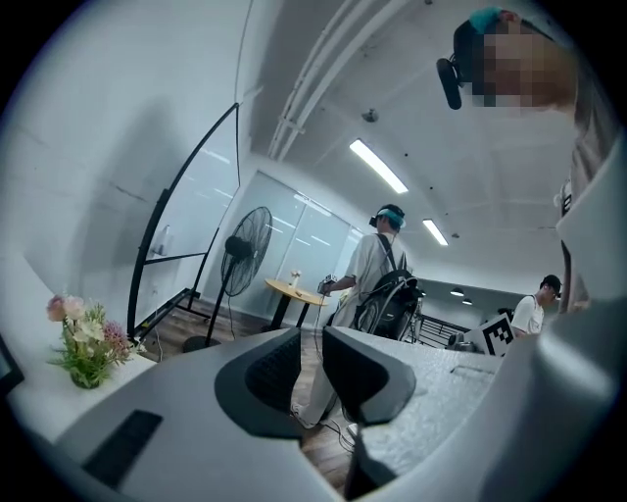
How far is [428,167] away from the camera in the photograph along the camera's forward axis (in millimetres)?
2320

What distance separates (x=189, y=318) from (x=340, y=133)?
364.7 centimetres

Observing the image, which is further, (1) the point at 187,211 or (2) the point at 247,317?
(2) the point at 247,317

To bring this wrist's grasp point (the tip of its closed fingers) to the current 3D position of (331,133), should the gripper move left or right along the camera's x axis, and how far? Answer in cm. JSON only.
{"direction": "right", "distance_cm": 30.1}

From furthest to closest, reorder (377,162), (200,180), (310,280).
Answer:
1. (310,280)
2. (377,162)
3. (200,180)

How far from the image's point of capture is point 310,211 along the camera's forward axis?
109.93 inches

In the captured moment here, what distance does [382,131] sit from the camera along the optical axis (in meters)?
2.03

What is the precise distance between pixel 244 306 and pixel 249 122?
9.153ft

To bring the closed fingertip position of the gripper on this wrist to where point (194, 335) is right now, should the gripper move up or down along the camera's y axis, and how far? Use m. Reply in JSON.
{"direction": "down", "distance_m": 0.794}

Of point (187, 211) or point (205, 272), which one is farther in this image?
point (205, 272)

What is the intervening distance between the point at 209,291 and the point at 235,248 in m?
1.57

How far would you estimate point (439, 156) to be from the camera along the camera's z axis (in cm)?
198.4

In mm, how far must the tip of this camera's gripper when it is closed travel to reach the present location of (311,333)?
2907

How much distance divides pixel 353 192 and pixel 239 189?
241.5 cm

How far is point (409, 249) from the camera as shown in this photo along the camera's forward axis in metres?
4.39

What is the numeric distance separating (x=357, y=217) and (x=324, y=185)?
104.5 cm

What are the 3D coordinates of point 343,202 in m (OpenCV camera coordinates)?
(0.625, -1.110, 3.127)

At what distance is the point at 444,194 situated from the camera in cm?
272.6

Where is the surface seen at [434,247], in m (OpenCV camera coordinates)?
(4.090, -0.179, 4.255)

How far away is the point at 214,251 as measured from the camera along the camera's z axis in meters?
2.07

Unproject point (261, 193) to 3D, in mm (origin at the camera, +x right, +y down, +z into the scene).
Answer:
(-930, -1021, 2365)

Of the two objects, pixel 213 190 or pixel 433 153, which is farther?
pixel 433 153

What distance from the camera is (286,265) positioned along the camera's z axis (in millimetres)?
2627

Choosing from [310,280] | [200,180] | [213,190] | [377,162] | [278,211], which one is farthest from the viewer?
[310,280]

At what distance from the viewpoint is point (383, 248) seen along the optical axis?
814mm

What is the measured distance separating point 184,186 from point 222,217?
3.615 feet

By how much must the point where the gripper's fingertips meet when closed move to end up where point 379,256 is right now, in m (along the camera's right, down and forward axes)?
(0.365, -0.032, 0.703)
